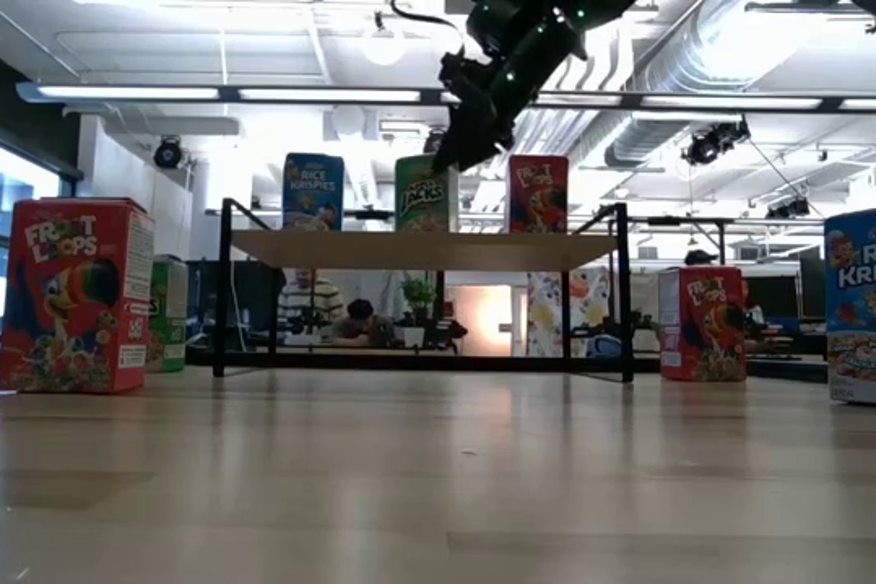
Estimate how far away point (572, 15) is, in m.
0.591
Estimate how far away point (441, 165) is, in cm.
64.1
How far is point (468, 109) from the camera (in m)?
0.564
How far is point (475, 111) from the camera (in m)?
0.562
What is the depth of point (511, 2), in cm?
63.5
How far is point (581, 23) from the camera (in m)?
0.605
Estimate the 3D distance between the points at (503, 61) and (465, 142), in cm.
10.4
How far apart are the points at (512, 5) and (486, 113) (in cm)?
17.2
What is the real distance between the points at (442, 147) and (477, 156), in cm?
7.1
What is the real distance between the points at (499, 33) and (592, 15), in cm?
10.4
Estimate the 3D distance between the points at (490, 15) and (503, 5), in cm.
1.8
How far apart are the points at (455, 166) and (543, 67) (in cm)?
15.7
